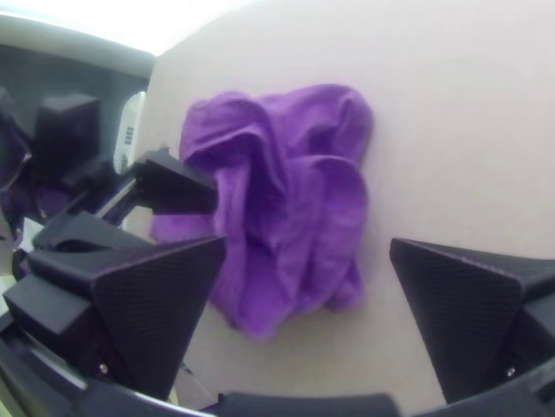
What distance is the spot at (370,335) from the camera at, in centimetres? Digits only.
21.8
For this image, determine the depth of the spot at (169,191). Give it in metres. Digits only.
0.202
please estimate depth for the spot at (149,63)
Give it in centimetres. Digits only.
114.0
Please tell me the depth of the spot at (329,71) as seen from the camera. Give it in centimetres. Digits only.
25.1
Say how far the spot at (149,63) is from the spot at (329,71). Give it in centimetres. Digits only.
131.4
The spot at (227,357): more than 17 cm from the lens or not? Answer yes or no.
yes
